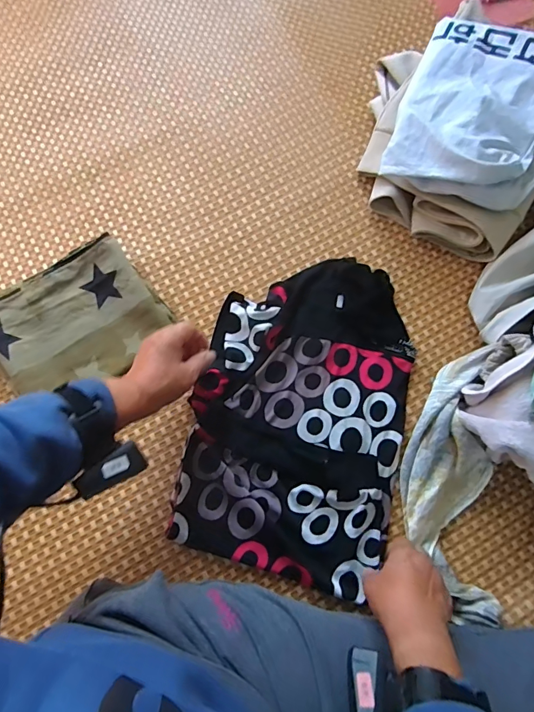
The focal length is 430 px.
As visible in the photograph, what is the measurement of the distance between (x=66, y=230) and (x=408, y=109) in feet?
1.638

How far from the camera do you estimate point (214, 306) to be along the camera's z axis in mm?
608

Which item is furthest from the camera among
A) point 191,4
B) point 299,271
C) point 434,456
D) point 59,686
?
point 191,4

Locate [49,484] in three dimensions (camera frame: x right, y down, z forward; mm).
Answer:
(-193, 114, 376)

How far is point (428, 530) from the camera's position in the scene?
0.547m

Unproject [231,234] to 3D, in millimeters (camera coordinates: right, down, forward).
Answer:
(-54, -176, 632)

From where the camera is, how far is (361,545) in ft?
1.794

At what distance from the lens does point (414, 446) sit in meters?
0.570

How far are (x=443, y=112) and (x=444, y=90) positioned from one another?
0.116 ft

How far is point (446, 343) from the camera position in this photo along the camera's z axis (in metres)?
0.610

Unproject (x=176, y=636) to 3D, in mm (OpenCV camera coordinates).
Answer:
(-84, 259, 396)

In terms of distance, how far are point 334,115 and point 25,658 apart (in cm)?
73.3

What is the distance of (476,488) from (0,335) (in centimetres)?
64.6

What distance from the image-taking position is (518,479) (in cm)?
58.4

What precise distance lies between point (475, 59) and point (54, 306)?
65.7 cm

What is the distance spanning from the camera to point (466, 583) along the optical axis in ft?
1.807

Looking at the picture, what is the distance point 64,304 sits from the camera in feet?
1.885

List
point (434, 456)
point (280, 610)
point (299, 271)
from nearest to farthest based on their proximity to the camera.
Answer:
point (280, 610) → point (434, 456) → point (299, 271)

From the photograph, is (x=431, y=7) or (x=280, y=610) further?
(x=431, y=7)

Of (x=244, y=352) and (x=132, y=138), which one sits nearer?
(x=244, y=352)

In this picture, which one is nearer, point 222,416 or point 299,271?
point 222,416

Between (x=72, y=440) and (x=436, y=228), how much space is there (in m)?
0.545

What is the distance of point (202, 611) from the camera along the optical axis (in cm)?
42.5
